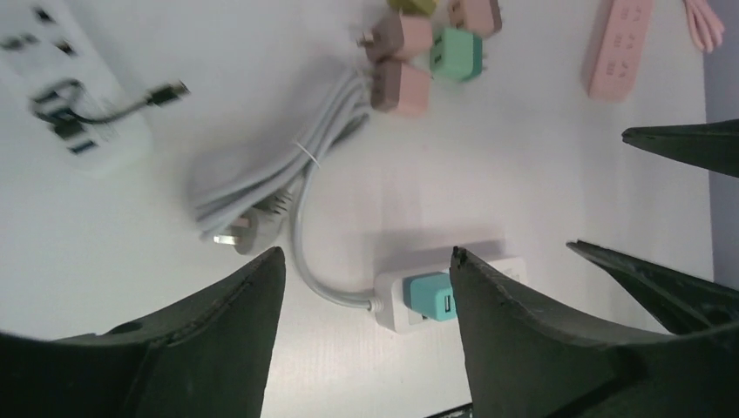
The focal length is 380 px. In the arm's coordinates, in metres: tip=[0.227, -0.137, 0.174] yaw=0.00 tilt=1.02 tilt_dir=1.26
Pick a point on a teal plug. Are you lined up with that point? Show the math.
Teal plug: at (429, 297)
Where the gripper would land if it went straight down: (277, 246)
Gap right in the picture: about 0.098 m
Gap up in the picture: about -0.039 m
Picture right, in the arm's axes = (cos(yaw), sin(yaw)) = (cos(0.00), sin(0.00)) = (1.000, 0.000)
Picture up, in the arm's axes = (-sin(yaw), cos(yaw)) = (0.000, 1.000)
Move = gap right * picture right + gap up * picture up = 0.098 * (1.000, 0.000) + (-0.039) * (0.000, 1.000) = (0.098, -0.039) m
Goal = tip + move = (0.227, -0.137) + (0.098, -0.039) = (0.325, -0.176) m
Distance to move = sqrt(0.098^2 + (-0.039)^2) = 0.105 m
Lined up (within 0.02 m)? 0.105 >= 0.02, so no
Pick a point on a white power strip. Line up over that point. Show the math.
White power strip: at (390, 304)
Where the gripper would land if it went straight down: (277, 246)
Gap right in the picture: about 0.090 m
Gap up in the picture: about -0.050 m
Picture right, in the arm's axes = (cos(yaw), sin(yaw)) = (cos(0.00), sin(0.00)) = (1.000, 0.000)
Picture up, in the arm's axes = (-sin(yaw), cos(yaw)) = (0.000, 1.000)
Move = gap right * picture right + gap up * picture up = 0.090 * (1.000, 0.000) + (-0.050) * (0.000, 1.000) = (0.090, -0.050) m
Goal = tip + move = (0.227, -0.137) + (0.090, -0.050) = (0.317, -0.187) m
Distance to move = sqrt(0.090^2 + (-0.050)^2) = 0.103 m
Lined up to begin with (within 0.02 m)? 0.103 >= 0.02, so no
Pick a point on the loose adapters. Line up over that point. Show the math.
Loose adapters: at (403, 87)
Where the gripper would land if it went straight down: (277, 246)
Gap right in the picture: about 0.100 m
Gap up in the picture: about 0.135 m
Picture right, in the arm's axes = (cos(yaw), sin(yaw)) = (cos(0.00), sin(0.00)) = (1.000, 0.000)
Picture up, in the arm's axes = (-sin(yaw), cos(yaw)) = (0.000, 1.000)
Move = gap right * picture right + gap up * picture up = 0.100 * (1.000, 0.000) + 0.135 * (0.000, 1.000) = (0.100, 0.135) m
Goal = tip + move = (0.227, -0.137) + (0.100, 0.135) = (0.327, -0.002) m
Distance to move = sqrt(0.100^2 + 0.135^2) = 0.168 m
Lined up to begin with (within 0.02 m)? 0.168 >= 0.02, so no
